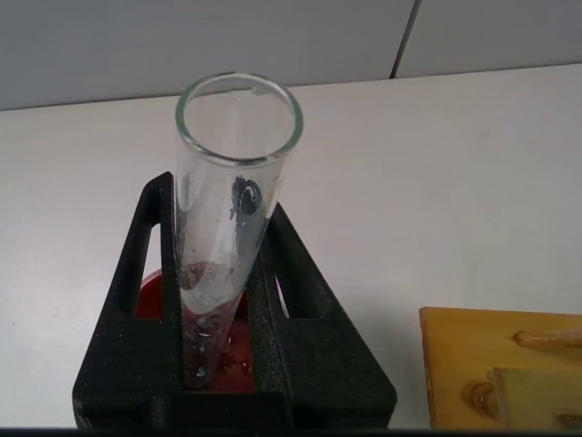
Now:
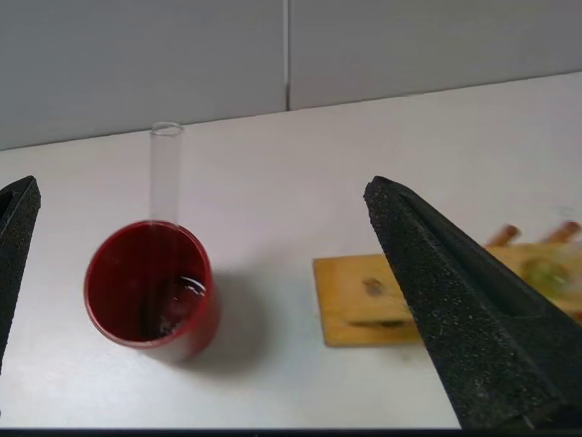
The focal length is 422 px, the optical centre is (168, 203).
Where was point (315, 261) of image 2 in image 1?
[425, 309]
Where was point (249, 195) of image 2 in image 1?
[330, 198]
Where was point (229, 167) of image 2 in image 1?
[303, 155]
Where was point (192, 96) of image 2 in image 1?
[262, 54]
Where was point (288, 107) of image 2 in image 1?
[393, 74]
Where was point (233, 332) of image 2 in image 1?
hidden
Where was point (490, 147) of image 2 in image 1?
out of view
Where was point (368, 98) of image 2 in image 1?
[515, 66]
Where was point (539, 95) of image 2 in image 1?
out of view
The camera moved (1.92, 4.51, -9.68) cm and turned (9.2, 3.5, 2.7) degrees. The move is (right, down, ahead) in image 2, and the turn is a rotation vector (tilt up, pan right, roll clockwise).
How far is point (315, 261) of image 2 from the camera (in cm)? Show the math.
In image 1: (425, 309)
Lens distortion: small
With the camera's turn undone = (425, 309) rotated by (-9.2, -3.5, -2.7) degrees = (409, 367)
Disparity in y = 367 - 261 = 106 px
Pixels from centre = 367 - 203 = 164 px
Depth = (focal length · move down - pixels from centre · move ahead) / disparity = (422 · 4.51 - 164 · (-9.68)) / 106 = (1903.22 - (-1587.52)) / 106 = 3490.74 / 106 = 32.9 cm
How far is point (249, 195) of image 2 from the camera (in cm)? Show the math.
In image 1: (330, 198)
Lens distortion: small
With the camera's turn undone = (330, 198) rotated by (-9.2, -3.5, -2.7) degrees = (304, 259)
Disparity in y = 259 - 195 = 64 px
Pixels from centre = 259 - 203 = 56 px
Depth = (focal length · move down - pixels from centre · move ahead) / disparity = (422 · 4.51 - 56 · (-9.68)) / 64 = (1903.22 - (-542.08)) / 64 = 2445.3 / 64 = 38.2 cm
